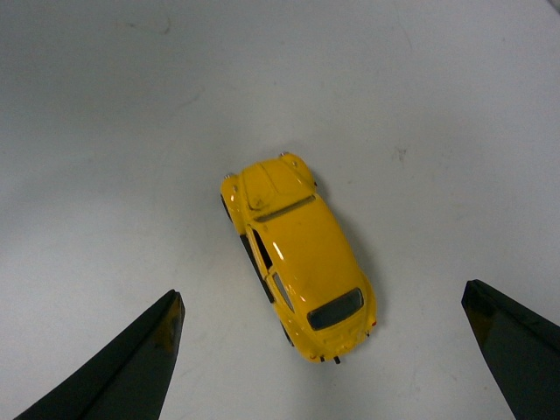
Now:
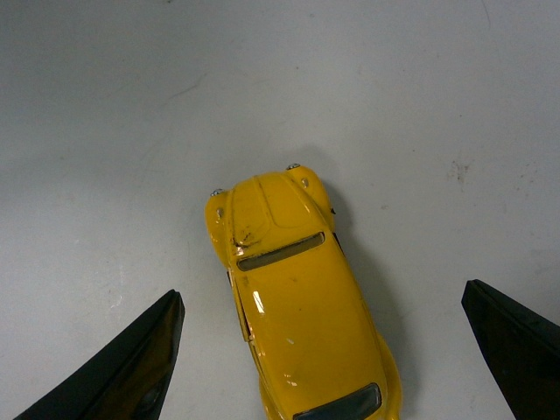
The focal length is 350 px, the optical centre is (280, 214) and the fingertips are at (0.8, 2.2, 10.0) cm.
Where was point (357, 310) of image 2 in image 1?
[343, 242]
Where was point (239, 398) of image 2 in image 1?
[258, 327]
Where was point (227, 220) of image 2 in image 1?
[241, 193]
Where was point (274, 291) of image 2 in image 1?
[286, 232]
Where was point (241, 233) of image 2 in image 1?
[253, 200]
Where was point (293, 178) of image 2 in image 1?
[286, 162]
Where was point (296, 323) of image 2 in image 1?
[303, 251]
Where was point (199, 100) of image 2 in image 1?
[201, 109]
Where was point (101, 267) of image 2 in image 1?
[135, 243]
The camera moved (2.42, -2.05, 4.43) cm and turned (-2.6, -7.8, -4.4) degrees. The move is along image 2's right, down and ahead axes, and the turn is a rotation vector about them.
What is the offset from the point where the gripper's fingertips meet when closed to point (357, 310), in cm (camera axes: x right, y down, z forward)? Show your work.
Match in image 1: (343, 242)
Lens distortion: small
Corrected for the turn = (343, 242) rotated by (2.6, 7.8, 4.4) degrees = (392, 234)
Disparity in y = 234 - 310 = -76 px
Pixels from centre = 234 - 214 = 20 px
Depth = (focal length * move down - pixels from centre * move ahead) / disparity = (350 * (-2.05) - 20 * 4.43) / (-76) = (-717.5 - 88.6) / (-76) = -806.1 / (-76) = 10.6 cm
Right of the camera = (x - centre x) * depth / focal length = (357 - 280) * 10.6 / 350 = 2.3 cm
Down from the camera = (y - centre y) * depth / focal length = (310 - 214) * 10.6 / 350 = 2.9 cm
Offset = (right, down, depth) - fingertips = (2.3, 2.9, 10.6) - (0.8, 2.2, 10.0) = (1.5, 0.7, 0.6) cm
If I closed now, would that point be between the fingertips? yes
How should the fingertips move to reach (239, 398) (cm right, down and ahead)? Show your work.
Match in image 1: (258, 327)
Lens distortion: small
Corrected for the turn = (258, 327) rotated by (2.6, 7.8, 4.4) degrees = (298, 309)
Disparity in y = 309 - 398 = -89 px
Pixels from centre = 309 - 214 = 95 px
Depth = (focal length * move down - pixels from centre * move ahead) / disparity = (350 * (-2.05) - 95 * 4.43) / (-89) = (-717.5 - 420.85) / (-89) = -1138.35 / (-89) = 12.8 cm
Right of the camera = (x - centre x) * depth / focal length = (239 - 280) * 12.8 / 350 = -1.5 cm
Down from the camera = (y - centre y) * depth / focal length = (398 - 214) * 12.8 / 350 = 6.7 cm
Offset = (right, down, depth) - fingertips = (-1.5, 6.7, 12.8) - (0.8, 2.2, 10.0) = (-2.3, 4.5, 2.8) cm
If I closed now, would that point be between the fingertips? no
